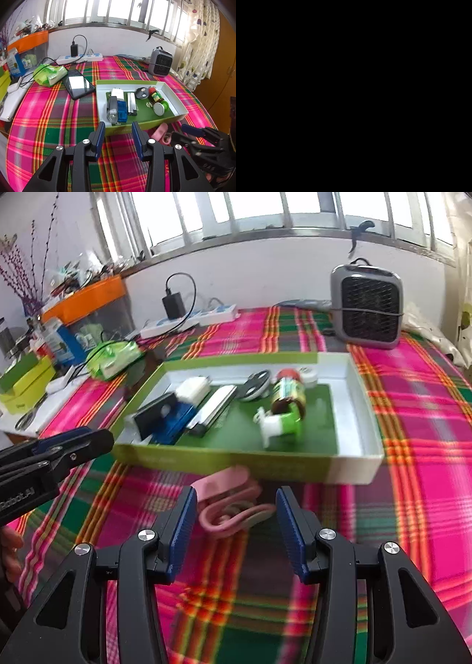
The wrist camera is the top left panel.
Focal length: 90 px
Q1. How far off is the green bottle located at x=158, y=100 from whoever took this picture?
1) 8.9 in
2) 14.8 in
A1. 1)

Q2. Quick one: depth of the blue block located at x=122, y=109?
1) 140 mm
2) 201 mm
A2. 2)

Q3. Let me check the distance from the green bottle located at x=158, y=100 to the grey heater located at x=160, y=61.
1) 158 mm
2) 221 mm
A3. 2)

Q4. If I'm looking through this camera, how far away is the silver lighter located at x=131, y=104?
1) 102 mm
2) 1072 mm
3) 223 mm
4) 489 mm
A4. 3)

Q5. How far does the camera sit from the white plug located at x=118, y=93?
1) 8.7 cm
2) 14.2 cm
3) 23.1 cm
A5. 3)

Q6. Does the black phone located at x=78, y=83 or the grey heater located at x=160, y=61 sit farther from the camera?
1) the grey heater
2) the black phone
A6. 1)

